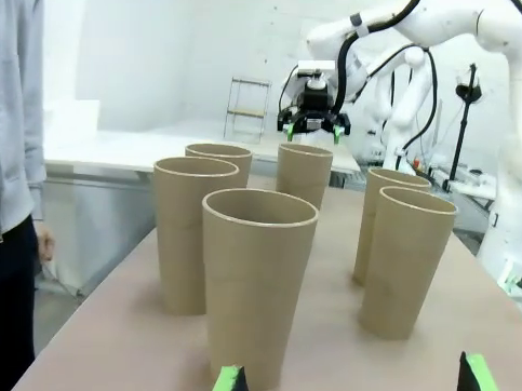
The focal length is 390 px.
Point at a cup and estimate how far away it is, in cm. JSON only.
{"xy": [258, 229], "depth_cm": 25.2}
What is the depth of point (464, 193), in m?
2.037
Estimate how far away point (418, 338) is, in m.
0.447
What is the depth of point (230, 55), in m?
3.177
